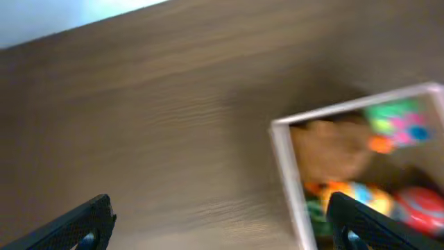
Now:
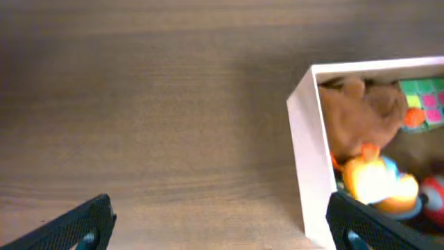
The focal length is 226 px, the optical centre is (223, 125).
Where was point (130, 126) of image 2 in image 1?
[145, 171]
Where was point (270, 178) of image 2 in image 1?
[266, 200]
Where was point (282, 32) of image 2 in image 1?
[259, 60]
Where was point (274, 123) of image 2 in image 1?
[263, 151]
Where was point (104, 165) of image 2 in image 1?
[133, 207]
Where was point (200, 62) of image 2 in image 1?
[191, 104]
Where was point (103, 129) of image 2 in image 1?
[125, 177]
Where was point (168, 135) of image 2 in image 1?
[176, 174]
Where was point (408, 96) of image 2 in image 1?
[372, 122]
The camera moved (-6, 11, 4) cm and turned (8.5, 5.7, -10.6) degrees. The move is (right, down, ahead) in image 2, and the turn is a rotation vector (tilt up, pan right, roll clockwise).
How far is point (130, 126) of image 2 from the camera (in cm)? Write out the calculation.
Match in image 1: (145, 171)
Lens distortion: small
Without the rotation = (145, 171) rotated by (-8.5, -5.7, 10.6) degrees = (104, 191)
Parallax in y = 191 − 126 = 65 px
Pixels from centre = 191 − 125 = 66 px
Depth = (focal length × move down − pixels from centre × move ahead) ÷ parallax = (226 × 11 − 66 × 4) ÷ 65 = (2486 − 264) ÷ 65 = 2222 ÷ 65 = 34.2 cm
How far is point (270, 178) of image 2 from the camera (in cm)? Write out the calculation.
Match in image 1: (266, 200)
Lens distortion: small
Without the rotation = (266, 200) rotated by (-8.5, -5.7, 10.6) degrees = (227, 243)
Parallax in y = 243 − 178 = 65 px
Pixels from centre = 243 − 125 = 118 px
Depth = (focal length × move down − pixels from centre × move ahead) ÷ parallax = (226 × 11 − 118 × 4) ÷ 65 = (2486 − 472) ÷ 65 = 2014 ÷ 65 = 31.0 cm
